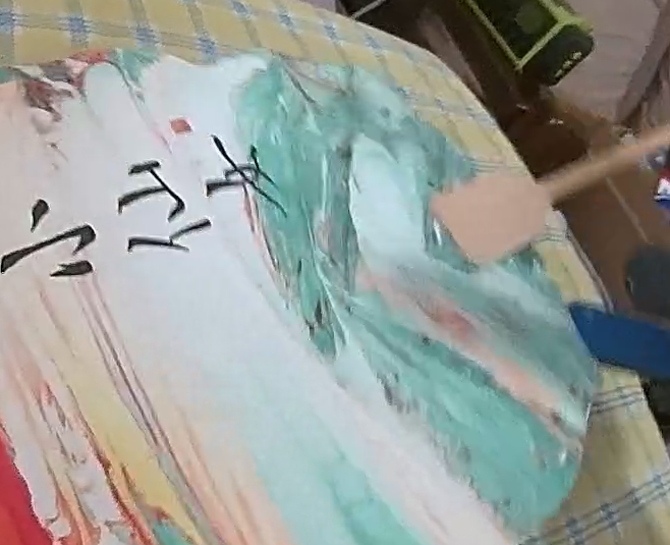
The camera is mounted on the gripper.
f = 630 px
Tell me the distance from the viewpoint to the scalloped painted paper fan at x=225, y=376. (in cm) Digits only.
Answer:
14.1
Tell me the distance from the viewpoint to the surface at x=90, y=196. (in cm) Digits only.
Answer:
14.9
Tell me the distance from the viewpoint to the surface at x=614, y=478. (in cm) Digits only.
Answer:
24.1
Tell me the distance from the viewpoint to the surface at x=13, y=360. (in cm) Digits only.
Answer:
11.8
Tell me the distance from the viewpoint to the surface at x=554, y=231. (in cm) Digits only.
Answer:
33.6
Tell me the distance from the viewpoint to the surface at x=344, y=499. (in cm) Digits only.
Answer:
13.8
